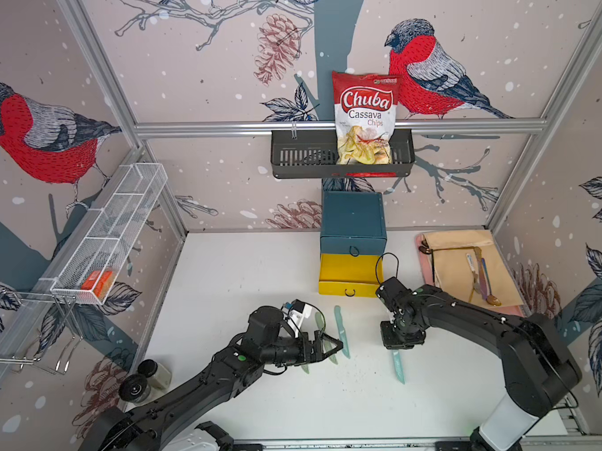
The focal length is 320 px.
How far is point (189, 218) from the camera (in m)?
1.230
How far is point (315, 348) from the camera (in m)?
0.688
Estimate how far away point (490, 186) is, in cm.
117.0
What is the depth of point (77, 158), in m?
0.768
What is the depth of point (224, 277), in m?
1.109
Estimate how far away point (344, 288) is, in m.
0.931
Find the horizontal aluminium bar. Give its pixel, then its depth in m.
(140, 124), 0.944 m
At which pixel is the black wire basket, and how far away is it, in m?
(298, 153), 0.958 m
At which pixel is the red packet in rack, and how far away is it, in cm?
(97, 281), 64.9 cm
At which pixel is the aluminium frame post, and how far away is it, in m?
(123, 106), 0.879 m
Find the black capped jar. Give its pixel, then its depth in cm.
(149, 368), 79.1 cm
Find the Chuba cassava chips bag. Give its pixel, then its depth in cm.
(366, 105), 83.4 cm
